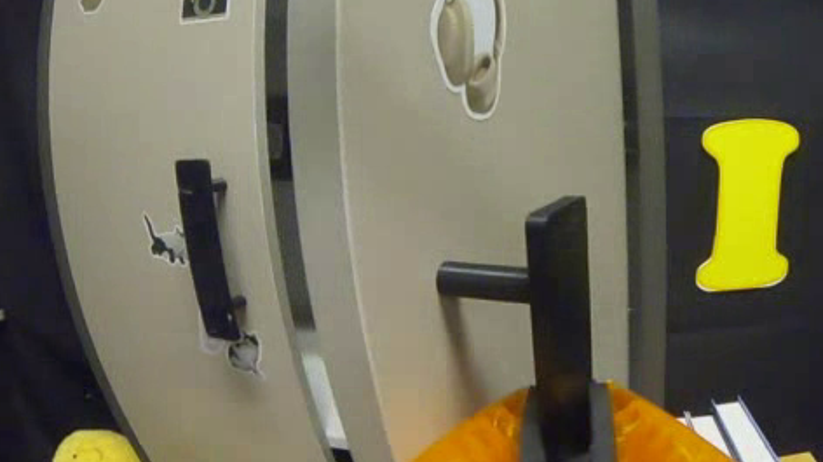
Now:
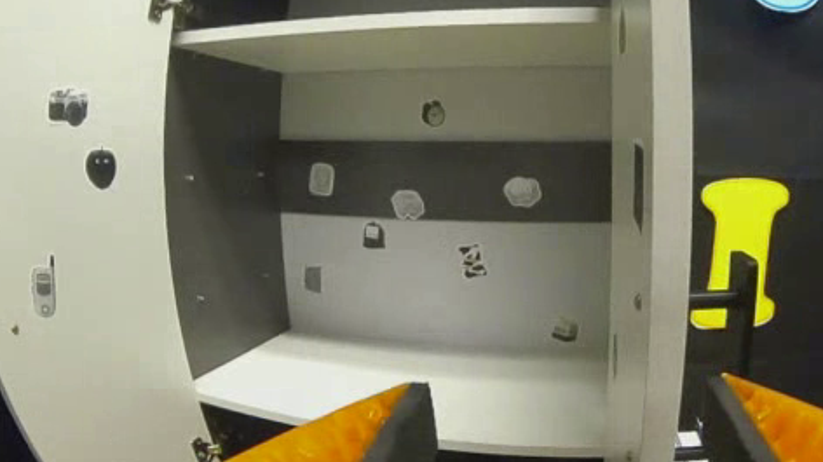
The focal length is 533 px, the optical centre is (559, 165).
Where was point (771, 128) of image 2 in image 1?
[774, 63]
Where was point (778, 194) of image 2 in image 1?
[787, 136]
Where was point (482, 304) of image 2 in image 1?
hidden
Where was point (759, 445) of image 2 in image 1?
on the gripper
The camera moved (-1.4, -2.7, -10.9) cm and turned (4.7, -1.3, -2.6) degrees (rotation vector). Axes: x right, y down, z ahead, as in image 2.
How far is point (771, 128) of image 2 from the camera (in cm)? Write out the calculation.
Same point in image 1: (774, 63)
Lens distortion: too large to triangulate
Estimated depth: about 79.0 cm
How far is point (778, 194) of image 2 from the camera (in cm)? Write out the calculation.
Same point in image 1: (787, 136)
Lens distortion: too large to triangulate
Estimated depth: about 80.0 cm
